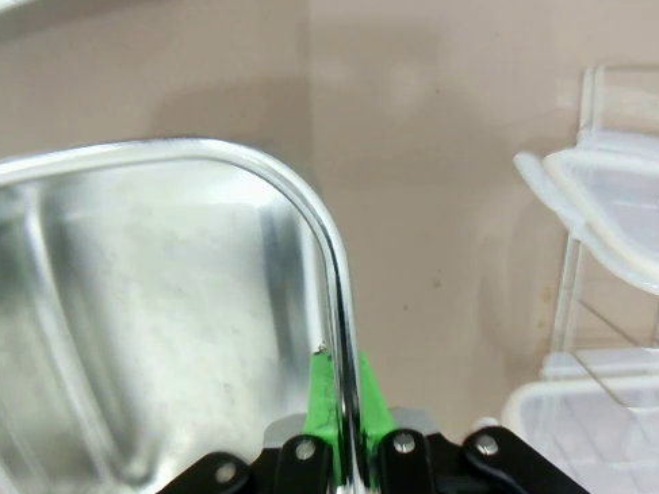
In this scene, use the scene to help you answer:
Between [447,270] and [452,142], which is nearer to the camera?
[452,142]

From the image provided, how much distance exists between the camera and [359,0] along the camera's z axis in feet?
0.902

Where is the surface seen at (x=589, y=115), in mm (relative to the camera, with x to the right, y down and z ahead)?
(165, -87, 280)

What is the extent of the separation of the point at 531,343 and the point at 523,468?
0.257 metres

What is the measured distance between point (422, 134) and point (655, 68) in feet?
0.564

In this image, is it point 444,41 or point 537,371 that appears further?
point 537,371

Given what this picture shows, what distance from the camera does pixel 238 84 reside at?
294mm

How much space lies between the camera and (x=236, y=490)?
3.68 inches

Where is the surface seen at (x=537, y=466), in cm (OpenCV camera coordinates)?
(4.4, 4.6, 9.1)

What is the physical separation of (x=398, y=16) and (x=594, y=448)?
364 mm

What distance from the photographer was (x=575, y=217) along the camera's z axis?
7.23 inches

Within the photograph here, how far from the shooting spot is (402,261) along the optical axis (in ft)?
1.041

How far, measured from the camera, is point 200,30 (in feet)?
0.937

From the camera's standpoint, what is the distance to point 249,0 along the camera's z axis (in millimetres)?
279

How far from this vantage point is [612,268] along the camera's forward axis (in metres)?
0.168

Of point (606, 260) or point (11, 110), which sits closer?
point (606, 260)

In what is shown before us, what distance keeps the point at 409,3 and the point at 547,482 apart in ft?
0.890
